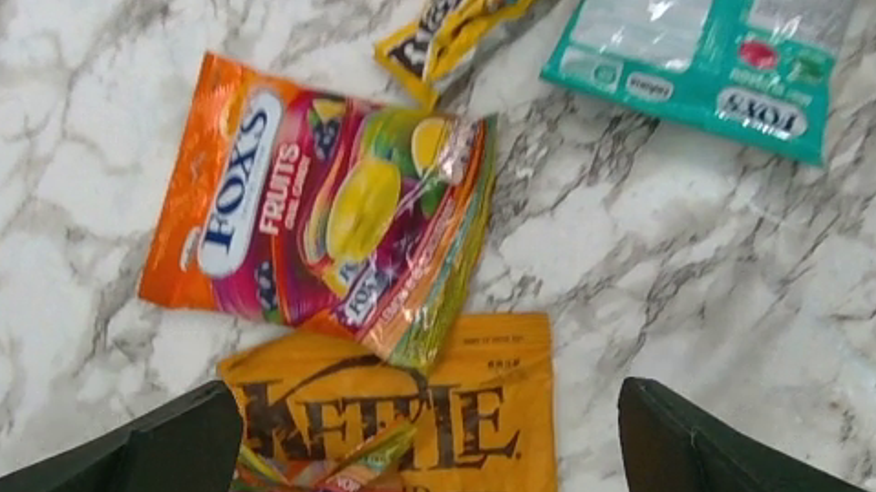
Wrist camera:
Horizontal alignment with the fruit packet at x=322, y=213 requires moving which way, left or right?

Left.

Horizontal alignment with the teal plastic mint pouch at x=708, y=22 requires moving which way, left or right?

Right.

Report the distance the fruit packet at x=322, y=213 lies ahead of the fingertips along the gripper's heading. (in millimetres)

174 millimetres.

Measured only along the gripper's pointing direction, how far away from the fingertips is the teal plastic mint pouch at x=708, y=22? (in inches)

8.9 inches.

